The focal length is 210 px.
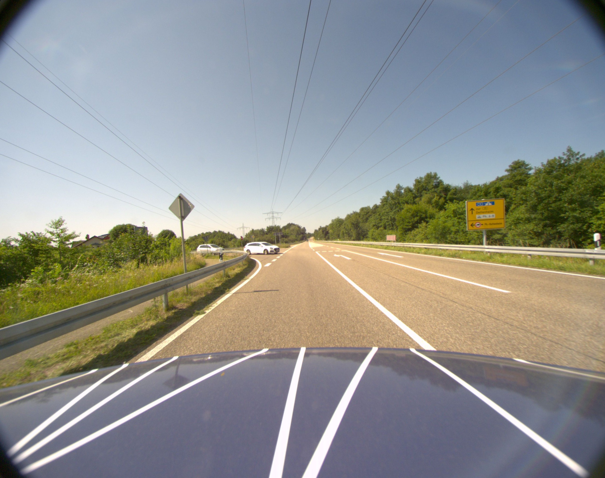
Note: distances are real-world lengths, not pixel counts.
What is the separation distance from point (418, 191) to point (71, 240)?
64484 mm

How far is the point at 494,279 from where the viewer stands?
7.34 meters

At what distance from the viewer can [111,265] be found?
14012 millimetres

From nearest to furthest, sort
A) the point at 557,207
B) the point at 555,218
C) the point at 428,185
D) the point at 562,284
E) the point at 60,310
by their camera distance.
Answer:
the point at 60,310
the point at 562,284
the point at 557,207
the point at 555,218
the point at 428,185

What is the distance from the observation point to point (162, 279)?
1005 cm

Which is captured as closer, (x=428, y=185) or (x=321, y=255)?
(x=321, y=255)

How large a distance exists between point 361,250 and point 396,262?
12.0 m

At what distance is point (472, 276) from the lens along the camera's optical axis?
8.01m

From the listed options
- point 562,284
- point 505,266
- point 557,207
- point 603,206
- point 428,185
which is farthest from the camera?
point 428,185

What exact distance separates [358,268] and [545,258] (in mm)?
7483

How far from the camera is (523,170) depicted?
57552 millimetres

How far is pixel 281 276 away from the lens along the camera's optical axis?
9813 millimetres

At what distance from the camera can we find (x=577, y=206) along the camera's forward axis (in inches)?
601

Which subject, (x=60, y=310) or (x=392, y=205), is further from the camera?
(x=392, y=205)

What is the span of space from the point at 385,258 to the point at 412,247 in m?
5.77

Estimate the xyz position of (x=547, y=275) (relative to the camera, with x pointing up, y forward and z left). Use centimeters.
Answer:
(-121, 749, -860)

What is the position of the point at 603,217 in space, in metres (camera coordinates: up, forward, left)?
(1.54, 13.80, -19.46)

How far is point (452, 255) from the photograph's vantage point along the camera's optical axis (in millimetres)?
13219

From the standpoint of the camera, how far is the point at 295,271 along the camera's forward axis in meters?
11.1

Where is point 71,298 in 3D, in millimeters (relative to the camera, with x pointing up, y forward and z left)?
(-1714, 6341, 6946)

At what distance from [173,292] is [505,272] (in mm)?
11629

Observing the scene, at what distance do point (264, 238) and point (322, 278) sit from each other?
57.8 metres

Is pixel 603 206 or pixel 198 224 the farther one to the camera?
pixel 603 206
